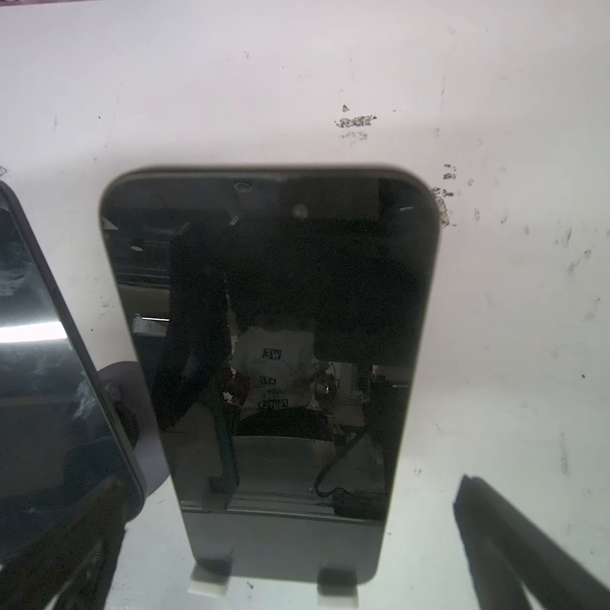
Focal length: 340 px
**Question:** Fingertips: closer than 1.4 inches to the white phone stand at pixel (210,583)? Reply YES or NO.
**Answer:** NO.

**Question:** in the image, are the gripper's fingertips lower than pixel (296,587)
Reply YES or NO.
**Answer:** NO.

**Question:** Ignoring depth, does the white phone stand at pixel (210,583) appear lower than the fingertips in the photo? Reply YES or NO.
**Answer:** YES.

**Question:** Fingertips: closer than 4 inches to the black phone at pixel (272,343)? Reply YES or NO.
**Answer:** YES.

